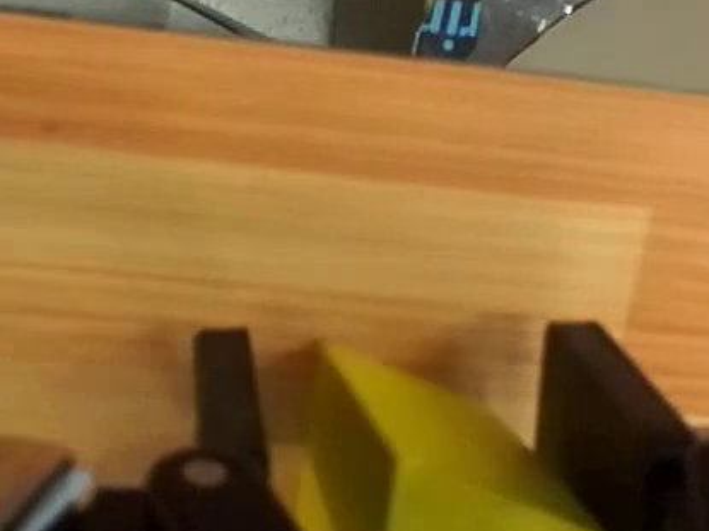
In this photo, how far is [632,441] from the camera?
0.140 meters

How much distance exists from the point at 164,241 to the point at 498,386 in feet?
0.173

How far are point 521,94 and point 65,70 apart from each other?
6.1 cm

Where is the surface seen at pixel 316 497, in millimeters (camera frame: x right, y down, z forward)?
(-5, 32, 172)

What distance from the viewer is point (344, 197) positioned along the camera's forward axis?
0.172m

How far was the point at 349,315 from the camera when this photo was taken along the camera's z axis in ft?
0.578

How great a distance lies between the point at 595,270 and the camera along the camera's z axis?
0.182 m

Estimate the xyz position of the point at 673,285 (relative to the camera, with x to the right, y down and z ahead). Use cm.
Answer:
(4.5, 0.3, 18.5)

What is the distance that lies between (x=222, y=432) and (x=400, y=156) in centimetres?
5.2

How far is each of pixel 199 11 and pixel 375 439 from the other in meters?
0.603

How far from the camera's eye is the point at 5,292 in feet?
0.539

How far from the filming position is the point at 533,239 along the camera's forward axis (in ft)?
0.588

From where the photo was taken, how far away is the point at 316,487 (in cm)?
17.2

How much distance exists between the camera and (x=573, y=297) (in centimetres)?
18.3

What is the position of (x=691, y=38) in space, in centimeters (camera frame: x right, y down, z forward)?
(11.6, -7.9, 45.5)

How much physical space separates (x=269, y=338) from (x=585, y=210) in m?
0.047

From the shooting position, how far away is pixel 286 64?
0.165 meters
